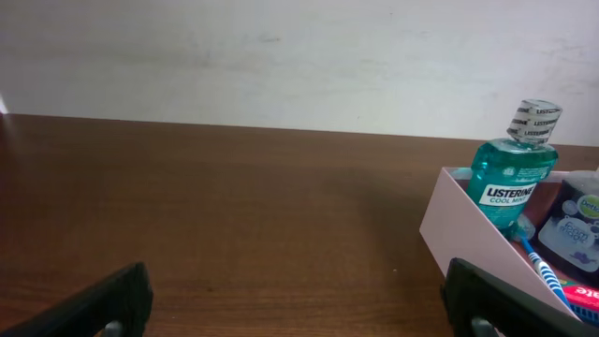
Need the left-right offset of the teal mouthwash bottle wrt the fingertips. (in centimeters) Approximately 19.9 centimetres to the right.
how much further does the gripper need to advance to be level with the teal mouthwash bottle
(in centimeters) Close to 18.4 centimetres.
